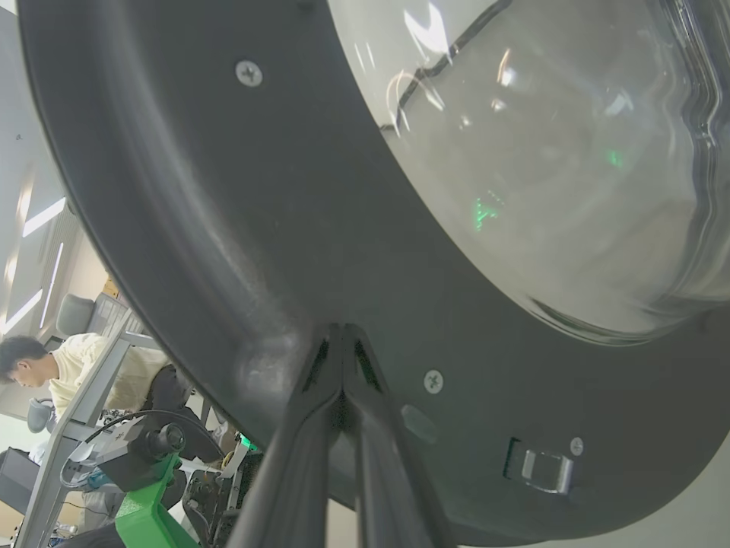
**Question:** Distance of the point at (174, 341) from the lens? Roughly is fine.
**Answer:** Approximately 10 cm.

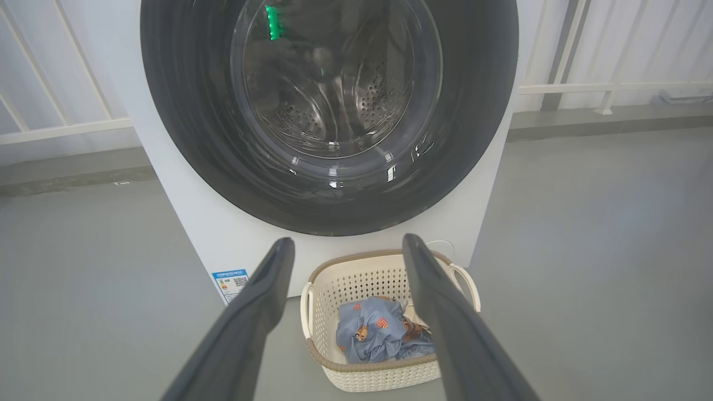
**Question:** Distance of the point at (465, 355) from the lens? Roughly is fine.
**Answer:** Approximately 7 cm.

